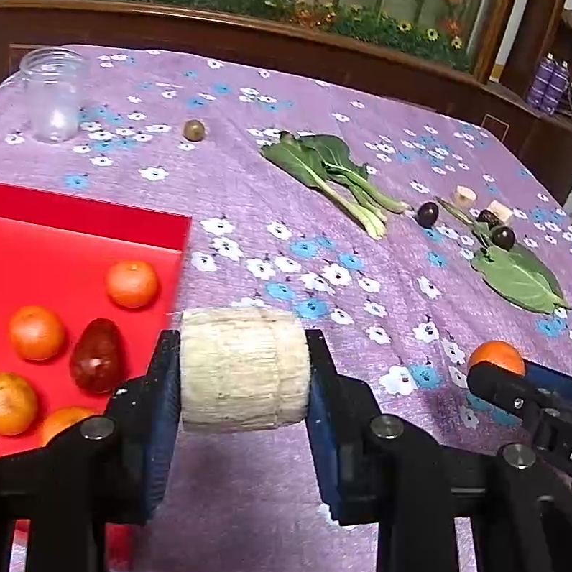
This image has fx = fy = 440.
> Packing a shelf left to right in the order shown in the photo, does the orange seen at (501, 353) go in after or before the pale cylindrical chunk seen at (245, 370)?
after
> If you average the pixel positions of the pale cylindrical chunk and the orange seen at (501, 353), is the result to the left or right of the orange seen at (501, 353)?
left
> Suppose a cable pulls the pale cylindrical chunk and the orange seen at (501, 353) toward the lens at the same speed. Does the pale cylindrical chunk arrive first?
yes
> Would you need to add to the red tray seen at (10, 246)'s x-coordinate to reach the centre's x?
yes
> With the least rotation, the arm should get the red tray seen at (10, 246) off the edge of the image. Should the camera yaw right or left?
right
